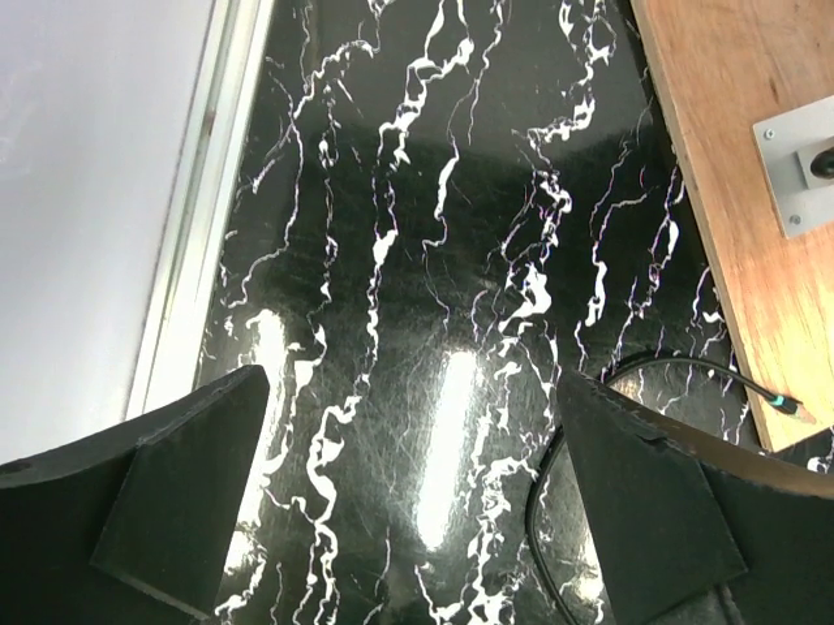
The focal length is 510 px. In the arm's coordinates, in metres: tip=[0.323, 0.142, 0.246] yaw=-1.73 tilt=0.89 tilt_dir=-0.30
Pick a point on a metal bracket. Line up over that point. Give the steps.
Metal bracket: at (791, 137)
Where the gripper would land: (361, 346)
Error right in the image ≈ 0.355 m
Error up in the image ≈ 0.176 m
Image right, in the arm's axes = (cos(yaw), sin(yaw)) = (cos(-1.73), sin(-1.73)) = (-0.159, -0.987)
Image up, in the arm's axes = (-sin(yaw), cos(yaw)) = (0.987, -0.159)
Move = error right * image right + error up * image up = 0.355 * (-0.159, -0.987) + 0.176 * (0.987, -0.159) = (0.117, -0.378) m
Goal = tip + move = (0.323, 0.142) + (0.117, -0.378) = (0.440, -0.236) m
Length of the move = sqrt(0.117^2 + (-0.378)^2) = 0.396 m
Already lined up (within 0.02 m)? 0.396 >= 0.02, so no
